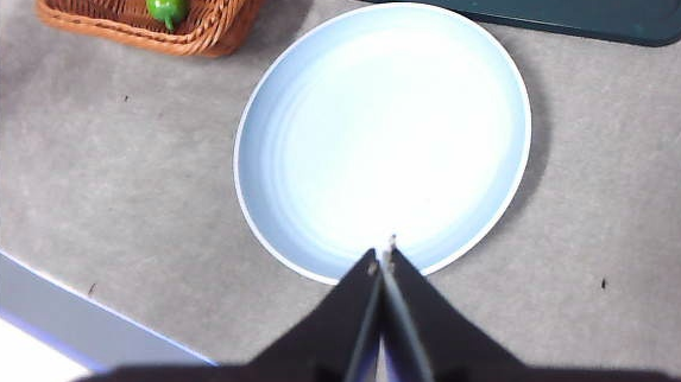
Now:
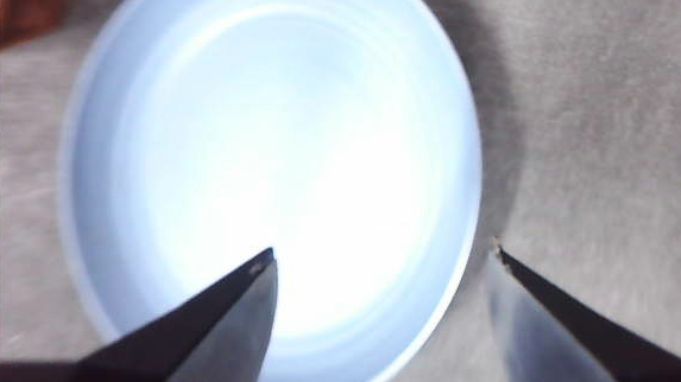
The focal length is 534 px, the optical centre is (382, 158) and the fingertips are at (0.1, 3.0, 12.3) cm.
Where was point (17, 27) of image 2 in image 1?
[221, 44]
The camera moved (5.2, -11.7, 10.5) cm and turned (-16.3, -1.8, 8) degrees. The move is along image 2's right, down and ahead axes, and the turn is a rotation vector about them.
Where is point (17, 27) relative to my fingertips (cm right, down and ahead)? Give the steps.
In image 1: (221, 44)
Lens distortion: small
Without the rotation = (221, 44) rotated by (16.3, 1.8, -8) degrees = (197, -101)
Parallax in x = 197 - 17 = 180 px
Pixels from centre = 197 - 382 = -185 px
Depth = (focal length · move right - pixels from centre · move ahead) / parallax = (534 · 5.2 - (-185) · 10.5) / 180 = (2776.8 - (-1942.5)) / 180 = 4719.3 / 180 = 26.2 cm
Right of the camera = (x - centre x) · depth / focal length = (17 - 382) · 26.2 / 534 = -17.9 cm
Down from the camera = (y - centre y) · depth / focal length = (27 - 158) · 26.2 / 534 = -6.4 cm
Offset = (right, down, depth) - fingertips = (-17.9, -6.4, 26.2) - (0.1, 3.0, 12.3) = (-18.0, -9.4, 13.9) cm
Would closing now pinch that exact spot? no
